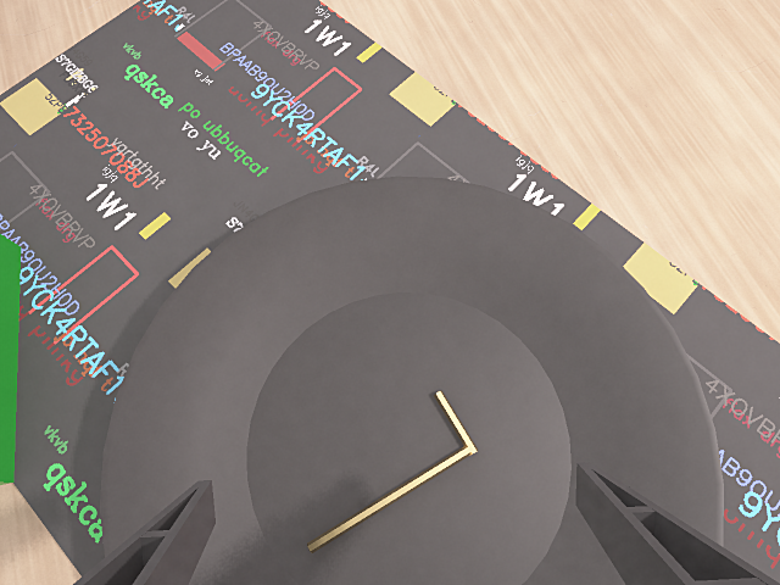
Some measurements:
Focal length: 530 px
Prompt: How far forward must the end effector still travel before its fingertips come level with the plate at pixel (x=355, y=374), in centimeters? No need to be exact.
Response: 10 cm

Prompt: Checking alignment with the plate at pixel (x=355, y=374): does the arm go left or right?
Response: left

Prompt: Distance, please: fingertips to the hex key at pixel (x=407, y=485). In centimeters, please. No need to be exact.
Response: 8 cm

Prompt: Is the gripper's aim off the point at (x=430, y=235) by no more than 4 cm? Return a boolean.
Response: false

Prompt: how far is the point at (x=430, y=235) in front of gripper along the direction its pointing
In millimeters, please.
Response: 119 mm

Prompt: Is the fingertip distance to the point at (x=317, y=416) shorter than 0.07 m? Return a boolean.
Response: false

